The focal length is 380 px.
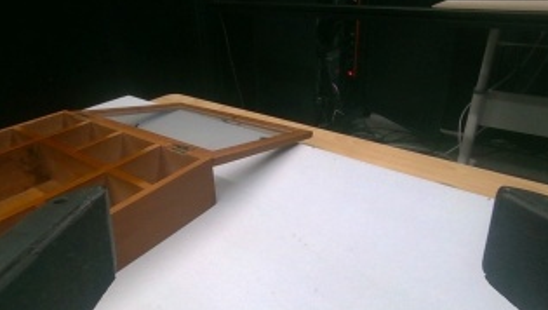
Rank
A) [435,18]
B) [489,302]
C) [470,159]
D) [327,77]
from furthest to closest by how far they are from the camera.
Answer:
[327,77], [470,159], [435,18], [489,302]

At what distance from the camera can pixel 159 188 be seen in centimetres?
30.4

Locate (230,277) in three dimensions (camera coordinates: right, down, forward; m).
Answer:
(-0.033, 0.093, 0.282)

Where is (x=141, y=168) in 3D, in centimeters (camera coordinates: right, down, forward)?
(-12.9, 1.3, 36.4)

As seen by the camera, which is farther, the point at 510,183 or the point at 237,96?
the point at 237,96

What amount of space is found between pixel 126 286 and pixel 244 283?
0.292 ft

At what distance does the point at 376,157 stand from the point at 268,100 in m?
1.237

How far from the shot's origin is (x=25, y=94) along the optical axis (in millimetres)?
1082

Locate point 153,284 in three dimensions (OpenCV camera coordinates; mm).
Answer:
(-90, 97, 275)

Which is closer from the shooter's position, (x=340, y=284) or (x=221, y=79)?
(x=340, y=284)

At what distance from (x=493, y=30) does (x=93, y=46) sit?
57.50 inches

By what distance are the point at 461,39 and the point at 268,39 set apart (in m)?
0.838

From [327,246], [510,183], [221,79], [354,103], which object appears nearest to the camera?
[327,246]

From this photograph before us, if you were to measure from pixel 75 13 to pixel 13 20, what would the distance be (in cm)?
19.4

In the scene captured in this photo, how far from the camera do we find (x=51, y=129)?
45.6 cm

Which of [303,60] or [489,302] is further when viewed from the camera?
[303,60]

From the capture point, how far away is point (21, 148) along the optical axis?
0.381 meters

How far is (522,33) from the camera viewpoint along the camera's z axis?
1.806 metres

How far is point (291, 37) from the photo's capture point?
5.385ft

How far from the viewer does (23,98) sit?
108.0 cm

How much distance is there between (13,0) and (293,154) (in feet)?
3.326

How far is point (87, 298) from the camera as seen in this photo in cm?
7.6

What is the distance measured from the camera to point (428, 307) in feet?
0.841
